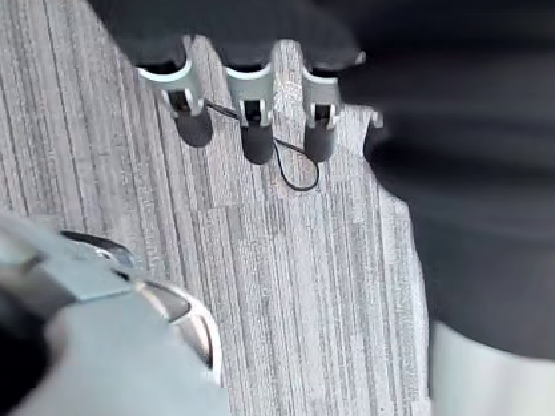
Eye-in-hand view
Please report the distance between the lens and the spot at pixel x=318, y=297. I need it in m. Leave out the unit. 0.737
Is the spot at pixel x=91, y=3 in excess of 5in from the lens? No
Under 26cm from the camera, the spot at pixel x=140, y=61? Yes
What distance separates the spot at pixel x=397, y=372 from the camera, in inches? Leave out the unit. 32.5
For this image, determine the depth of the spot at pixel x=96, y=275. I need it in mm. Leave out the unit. 176
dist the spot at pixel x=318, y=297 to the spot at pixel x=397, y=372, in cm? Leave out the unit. 26.5
